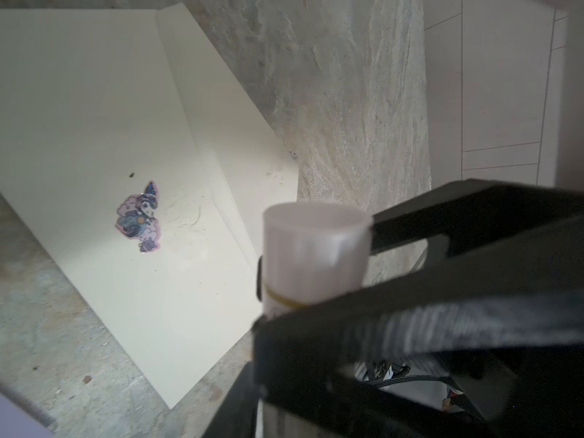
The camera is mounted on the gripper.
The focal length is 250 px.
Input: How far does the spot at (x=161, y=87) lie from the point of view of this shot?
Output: 16.0 cm
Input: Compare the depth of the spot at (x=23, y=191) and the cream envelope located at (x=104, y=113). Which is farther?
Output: The cream envelope located at (x=104, y=113)
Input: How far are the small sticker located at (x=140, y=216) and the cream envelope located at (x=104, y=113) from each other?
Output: 5.6 cm
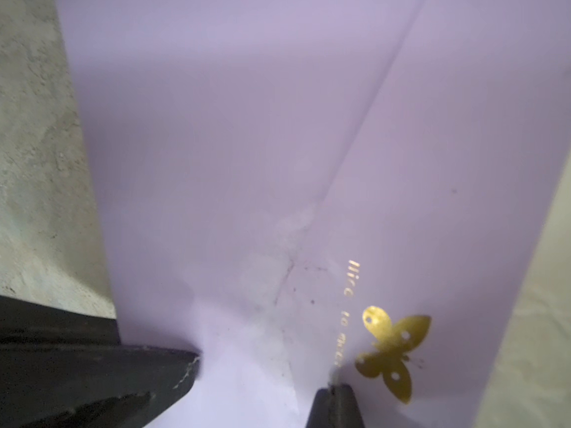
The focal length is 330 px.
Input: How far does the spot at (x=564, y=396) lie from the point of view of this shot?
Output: 6.5 cm
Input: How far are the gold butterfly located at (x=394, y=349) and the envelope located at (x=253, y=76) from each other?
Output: 7.4 cm
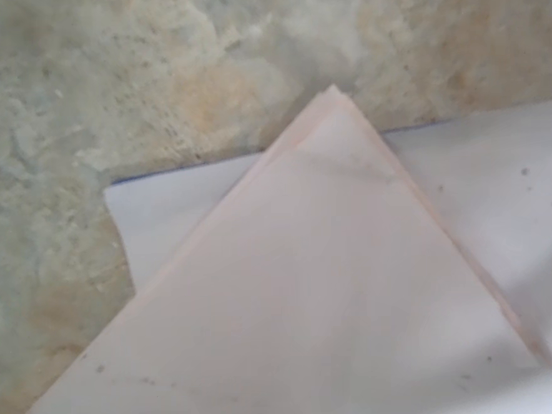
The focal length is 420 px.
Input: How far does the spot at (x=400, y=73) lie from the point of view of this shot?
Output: 7.9 cm
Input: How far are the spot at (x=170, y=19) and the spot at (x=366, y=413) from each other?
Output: 8.2 cm
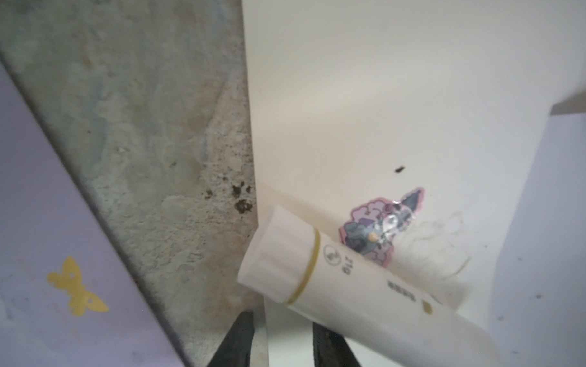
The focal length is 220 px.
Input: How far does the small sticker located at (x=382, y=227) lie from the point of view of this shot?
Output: 8.3 cm
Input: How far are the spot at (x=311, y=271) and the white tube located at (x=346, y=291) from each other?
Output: 1.3 cm
